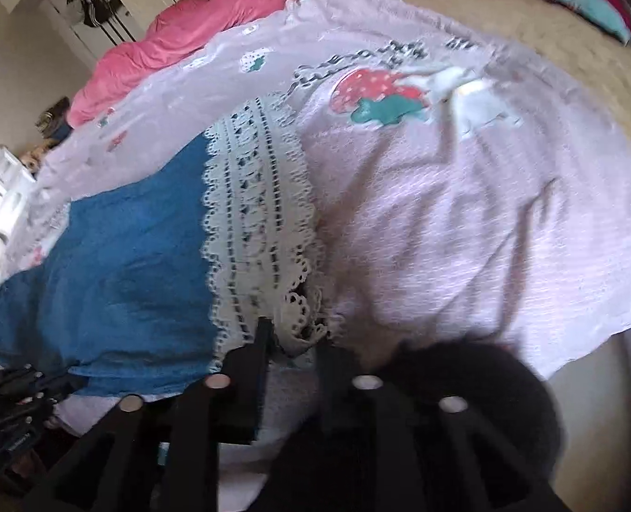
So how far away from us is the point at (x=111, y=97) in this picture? 25.3 inches
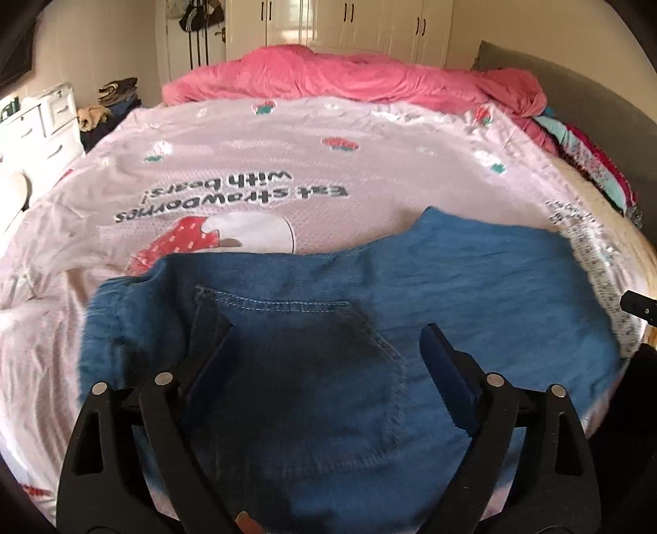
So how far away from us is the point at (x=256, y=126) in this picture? 15.7 inches
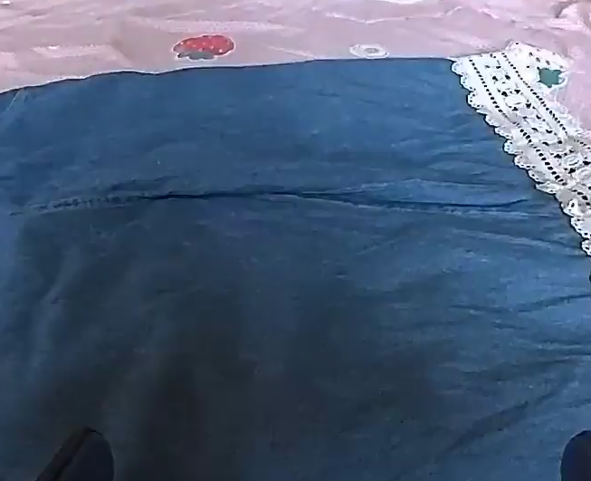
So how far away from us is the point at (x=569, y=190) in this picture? 12.2 inches
